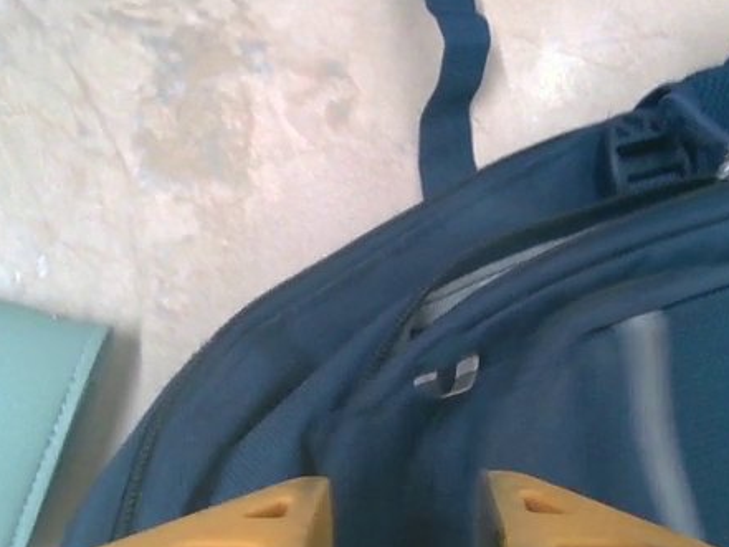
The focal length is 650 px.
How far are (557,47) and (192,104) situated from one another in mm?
161

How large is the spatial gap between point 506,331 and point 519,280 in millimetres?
16

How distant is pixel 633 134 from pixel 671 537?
0.165 meters

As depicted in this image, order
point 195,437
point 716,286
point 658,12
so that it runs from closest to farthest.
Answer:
point 195,437 → point 716,286 → point 658,12

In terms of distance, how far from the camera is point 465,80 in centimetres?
25.3

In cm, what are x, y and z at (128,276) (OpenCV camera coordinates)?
(-8.0, 0.1, 22.5)

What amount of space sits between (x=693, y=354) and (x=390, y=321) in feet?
0.277

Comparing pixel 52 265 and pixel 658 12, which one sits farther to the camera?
pixel 658 12

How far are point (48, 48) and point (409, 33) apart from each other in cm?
13.9

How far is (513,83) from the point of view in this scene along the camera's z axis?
0.909 feet

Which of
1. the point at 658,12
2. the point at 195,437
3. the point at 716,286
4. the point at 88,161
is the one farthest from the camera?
the point at 658,12

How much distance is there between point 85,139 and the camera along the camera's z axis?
0.236m

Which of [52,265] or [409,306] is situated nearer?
[409,306]

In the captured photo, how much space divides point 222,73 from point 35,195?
0.080 meters

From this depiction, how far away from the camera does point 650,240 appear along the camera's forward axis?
188 millimetres

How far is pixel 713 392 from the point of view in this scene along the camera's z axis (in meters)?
0.172

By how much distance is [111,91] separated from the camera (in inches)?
9.55

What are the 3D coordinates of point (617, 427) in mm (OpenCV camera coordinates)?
(64, 39, 160)

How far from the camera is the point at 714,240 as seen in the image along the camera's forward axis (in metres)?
0.190

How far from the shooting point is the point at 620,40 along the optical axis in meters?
0.295

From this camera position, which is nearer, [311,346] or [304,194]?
[311,346]

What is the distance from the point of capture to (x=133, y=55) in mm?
248

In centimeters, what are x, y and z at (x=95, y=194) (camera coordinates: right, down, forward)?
(-9.3, -2.8, 23.1)
